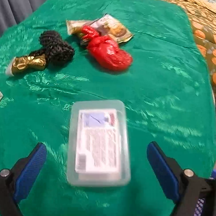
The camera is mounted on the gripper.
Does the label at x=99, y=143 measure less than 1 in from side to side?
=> No
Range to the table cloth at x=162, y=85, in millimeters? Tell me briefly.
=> The table cloth at x=162, y=85 sits 196 mm from the camera.
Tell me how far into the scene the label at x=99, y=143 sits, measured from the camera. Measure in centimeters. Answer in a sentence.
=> Measured from the camera, the label at x=99, y=143 is 12.5 cm away.
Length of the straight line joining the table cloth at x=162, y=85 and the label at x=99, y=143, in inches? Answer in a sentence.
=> In the real scene, the table cloth at x=162, y=85 and the label at x=99, y=143 are separated by 5.7 in, point to point.
